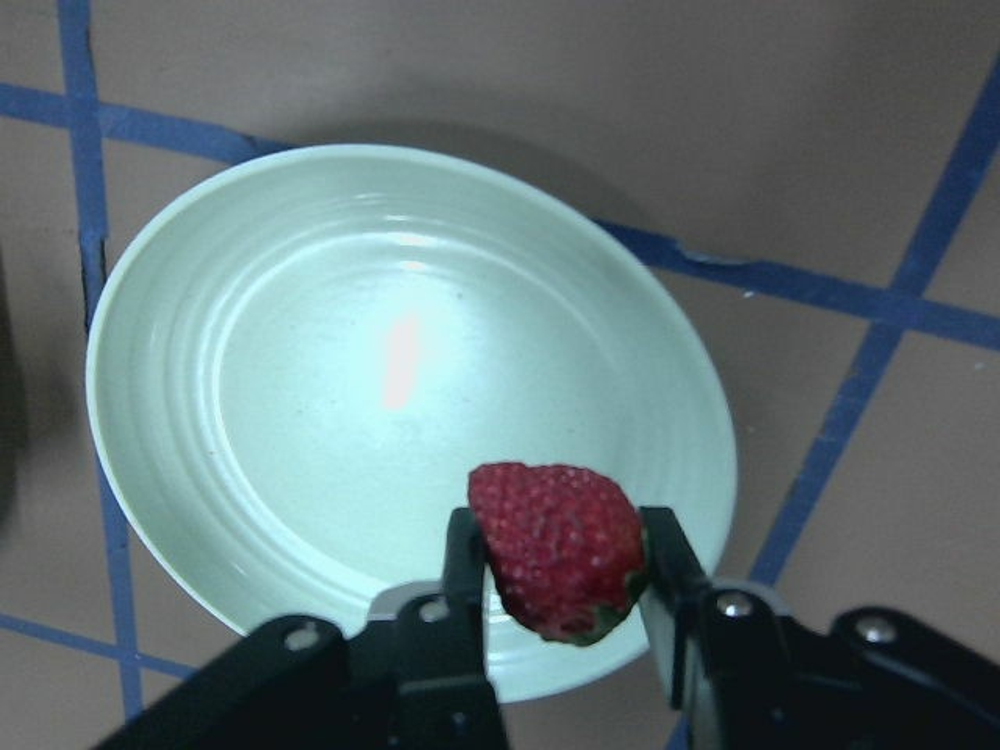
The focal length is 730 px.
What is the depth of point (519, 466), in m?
0.151
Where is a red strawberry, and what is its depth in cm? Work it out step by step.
Pixel: (560, 527)
Endpoints: (557, 464), (557, 639)
Size in the image = 639 - 464 = 175 px
Real size ≈ 3.4 cm
Distance from the camera = focal length × real size / size in the image = 730 × 3.4 / 175 = 14.2 cm
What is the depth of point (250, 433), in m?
0.246
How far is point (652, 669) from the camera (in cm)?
28.2
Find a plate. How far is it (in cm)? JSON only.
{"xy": [341, 327], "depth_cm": 22.3}
